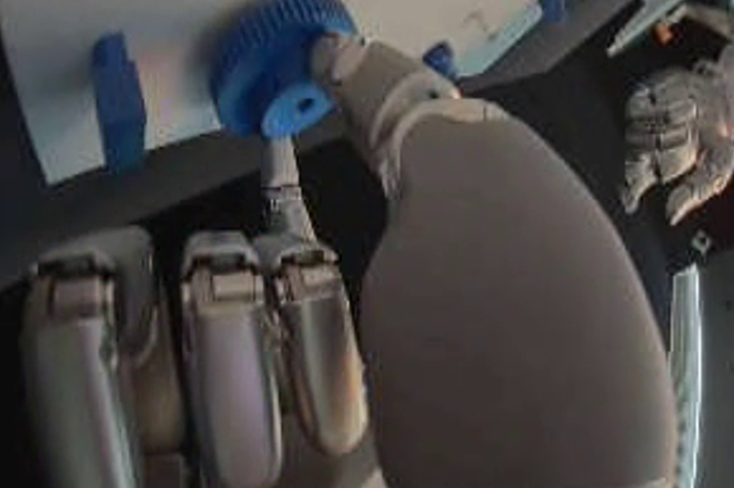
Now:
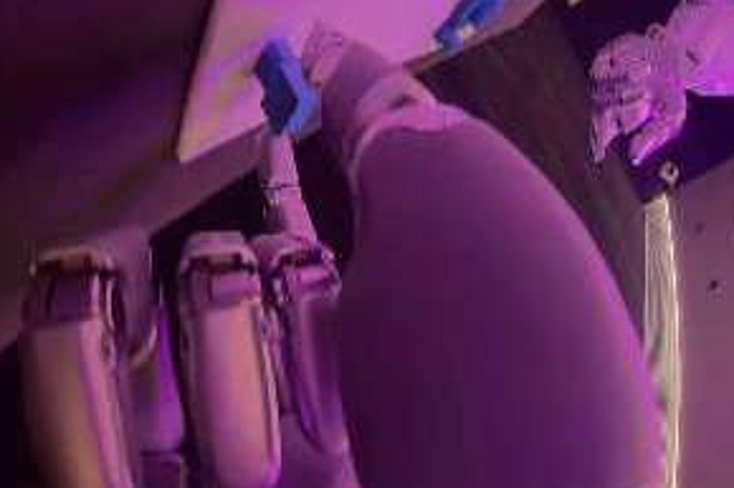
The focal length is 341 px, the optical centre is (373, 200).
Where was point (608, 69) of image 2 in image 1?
[647, 106]
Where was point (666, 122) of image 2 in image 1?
[712, 175]
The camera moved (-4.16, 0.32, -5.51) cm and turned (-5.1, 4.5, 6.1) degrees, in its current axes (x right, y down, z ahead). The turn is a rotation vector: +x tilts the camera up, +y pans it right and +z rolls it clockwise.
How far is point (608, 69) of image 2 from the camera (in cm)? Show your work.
Match in image 1: (647, 106)
Lens distortion: too large to triangulate
Depth ≈ 31.9 cm
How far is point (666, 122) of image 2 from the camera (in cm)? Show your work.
Match in image 1: (712, 175)
Lens distortion: too large to triangulate
Depth ≈ 28.7 cm
